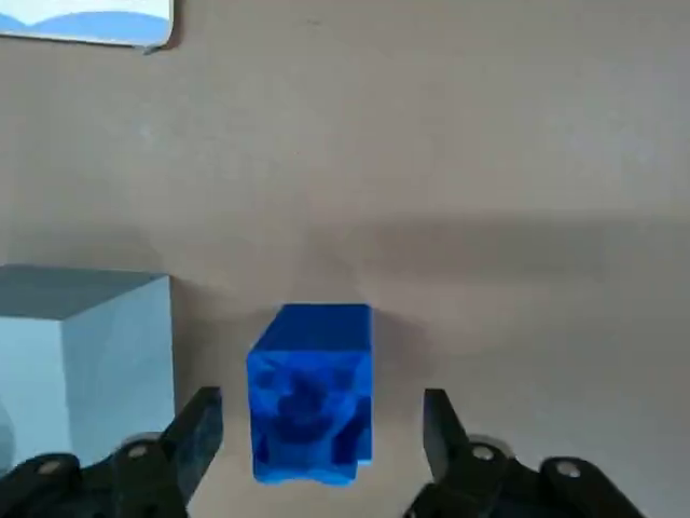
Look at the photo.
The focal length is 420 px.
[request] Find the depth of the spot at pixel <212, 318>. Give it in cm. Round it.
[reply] Maybe 22 cm.
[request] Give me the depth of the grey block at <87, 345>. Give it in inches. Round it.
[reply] Roughly 6 in.
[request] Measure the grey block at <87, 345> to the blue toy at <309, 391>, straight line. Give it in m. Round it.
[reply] 0.08 m or so.
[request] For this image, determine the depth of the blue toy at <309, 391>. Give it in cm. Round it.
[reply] The blue toy at <309, 391> sits about 14 cm away.
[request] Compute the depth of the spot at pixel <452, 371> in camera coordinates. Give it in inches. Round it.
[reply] 9 in from the camera.
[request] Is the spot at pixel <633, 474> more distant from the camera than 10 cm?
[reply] yep
